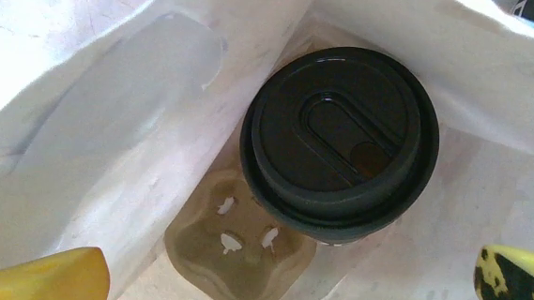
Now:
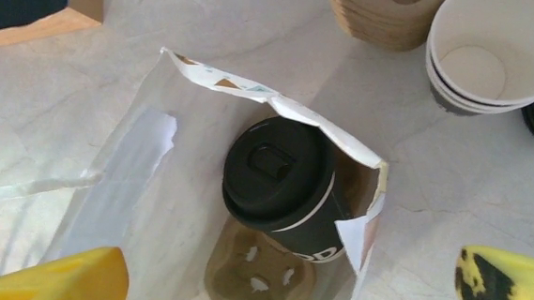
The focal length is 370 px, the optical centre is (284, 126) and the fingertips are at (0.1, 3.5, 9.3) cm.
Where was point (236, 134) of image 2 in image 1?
[282, 60]
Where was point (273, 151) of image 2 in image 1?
[348, 112]
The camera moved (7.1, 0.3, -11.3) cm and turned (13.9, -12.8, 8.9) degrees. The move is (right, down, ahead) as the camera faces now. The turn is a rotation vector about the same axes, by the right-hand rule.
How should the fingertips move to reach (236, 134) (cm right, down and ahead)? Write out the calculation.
In image 1: (282, 60)
Lens distortion: small
Without the rotation = (282, 60) rotated by (-13.9, 12.8, -8.9) degrees = (362, 145)
Disparity in x = 362 − 236 = 126 px
Pixels from centre = 362 − 284 = 78 px
Depth = (focal length × move right − pixels from centre × move ahead) / disparity = (370 × 7.1 − 78 × (-11.3)) / 126 = (2627 − (-881.4)) / 126 = 3508.4 / 126 = 27.8 cm
Right of the camera = (x − centre x) × depth / focal length = (236 − 284) × 27.8 / 370 = -3.6 cm
Down from the camera = (y − centre y) × depth / focal length = (134 − 126) × 27.8 / 370 = 0.6 cm
Offset = (right, down, depth) − fingertips = (-3.6, 0.6, 27.8) − (0.1, 3.5, 9.3) = (-3.7, -2.9, 18.5) cm
Between the fingers? no
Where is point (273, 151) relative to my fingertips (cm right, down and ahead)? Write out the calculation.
In image 1: (348, 112)
Lens distortion: small
Without the rotation = (348, 112) rotated by (-13.9, 12.8, -8.9) degrees = (444, 187)
Disparity in x = 444 − 273 = 171 px
Pixels from centre = 444 − 284 = 160 px
Depth = (focal length × move right − pixels from centre × move ahead) / disparity = (370 × 7.1 − 160 × (-11.3)) / 171 = (2627 − (-1808)) / 171 = 4435 / 171 = 25.9 cm
Right of the camera = (x − centre x) × depth / focal length = (273 − 284) × 25.9 / 370 = -0.8 cm
Down from the camera = (y − centre y) × depth / focal length = (151 − 126) × 25.9 / 370 = 1.8 cm
Offset = (right, down, depth) − fingertips = (-0.8, 1.8, 25.9) − (0.1, 3.5, 9.3) = (-0.9, -1.7, 16.6) cm
Between the fingers? no
